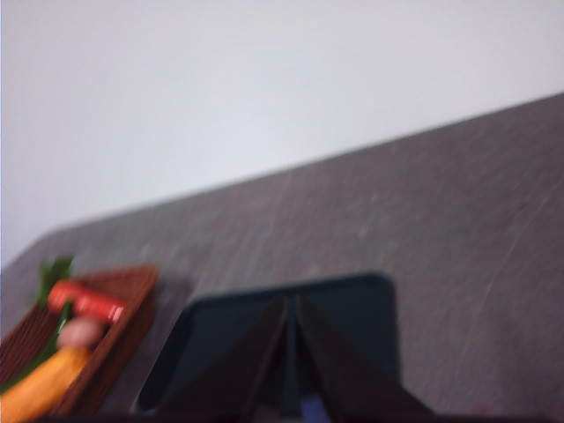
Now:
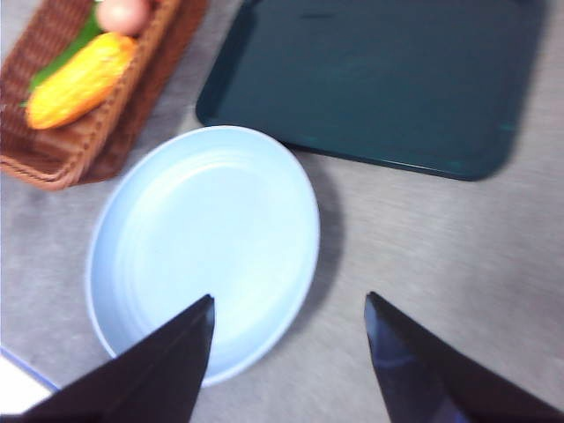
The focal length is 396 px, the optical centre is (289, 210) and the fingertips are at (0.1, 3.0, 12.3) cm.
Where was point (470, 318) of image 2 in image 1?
out of view
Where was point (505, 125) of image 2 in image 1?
[387, 366]
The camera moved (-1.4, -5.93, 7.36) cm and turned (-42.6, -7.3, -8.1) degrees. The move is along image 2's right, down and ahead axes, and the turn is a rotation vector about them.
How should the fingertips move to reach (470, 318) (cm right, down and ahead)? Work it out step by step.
Same point in image 1: out of view, so can't triangulate
Estimated depth ≈ 23.8 cm
Right of the camera = (x - centre x) × depth / focal length = (470 - 289) × 23.8 / 396 = 10.9 cm
Down from the camera = (y - centre y) × depth / focal length = (318 - 210) × 23.8 / 396 = 6.5 cm
From the fingertips = (right, down, depth) - fingertips = (10.9, 6.5, 23.8) - (0.1, 3.0, 12.3) = (10.8, 3.5, 11.5) cm
Is that point where the fingertips would close? no
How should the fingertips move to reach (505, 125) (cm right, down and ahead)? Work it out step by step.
Same point in image 1: (387, 366)
Lens distortion: small
With the camera's turn undone = (387, 366) rotated by (42.6, 7.3, 8.1) degrees = (441, 75)
Disparity in x = 441 - 505 = -64 px
Pixels from centre = 441 - 289 = 152 px
Depth = (focal length × move right - pixels from centre × move ahead) / disparity = (396 × (-1.4) - 152 × 7.36) / (-64) = (-554.4 - 1118.72) / (-64) = -1673.12 / (-64) = 26.1 cm
Right of the camera ≈ 14.1 cm
Down from the camera ≈ -5.5 cm
From the fingertips = (right, down, depth) - fingertips = (14.1, -5.5, 26.1) - (0.1, 3.0, 12.3) = (14.0, -8.5, 13.8) cm
Is that point where the fingertips would close? no
